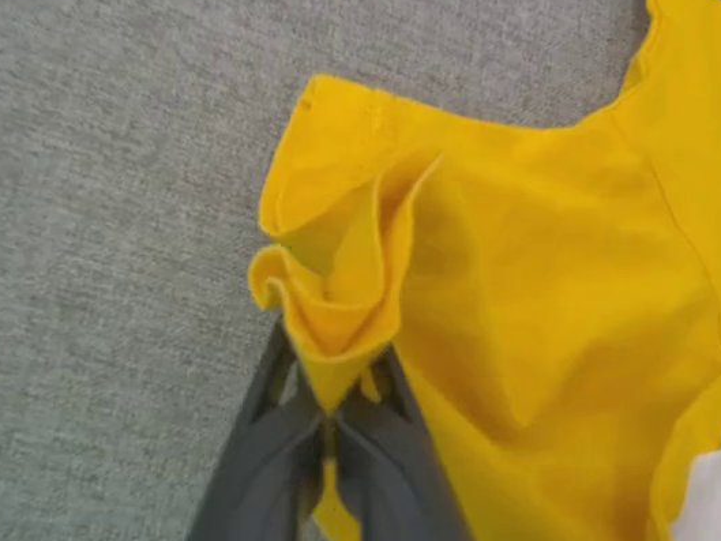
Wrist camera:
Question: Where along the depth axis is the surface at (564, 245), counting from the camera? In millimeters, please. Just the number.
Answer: 139

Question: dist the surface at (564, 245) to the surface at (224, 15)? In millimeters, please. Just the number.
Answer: 85

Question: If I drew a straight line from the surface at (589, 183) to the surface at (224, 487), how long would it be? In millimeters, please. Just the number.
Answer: 106

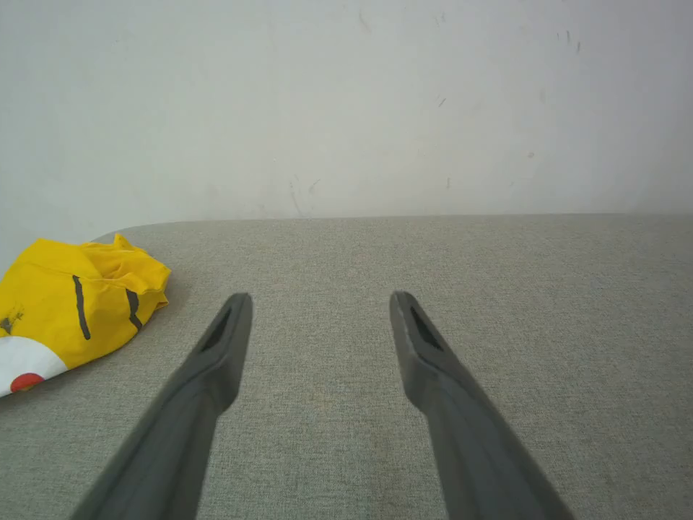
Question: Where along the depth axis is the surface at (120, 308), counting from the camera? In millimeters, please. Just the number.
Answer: 274

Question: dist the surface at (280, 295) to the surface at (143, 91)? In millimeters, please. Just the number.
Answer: 426

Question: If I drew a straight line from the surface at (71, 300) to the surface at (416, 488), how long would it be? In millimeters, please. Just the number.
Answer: 272

